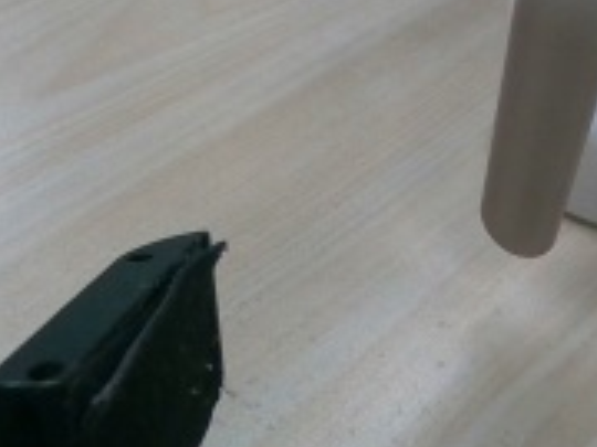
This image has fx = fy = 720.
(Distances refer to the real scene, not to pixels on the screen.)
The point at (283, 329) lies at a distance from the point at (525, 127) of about 76 mm.
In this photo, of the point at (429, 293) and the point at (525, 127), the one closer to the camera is the point at (525, 127).
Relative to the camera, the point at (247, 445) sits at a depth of 152 mm.
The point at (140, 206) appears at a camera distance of 198 mm.
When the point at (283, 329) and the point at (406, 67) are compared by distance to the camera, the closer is the point at (283, 329).
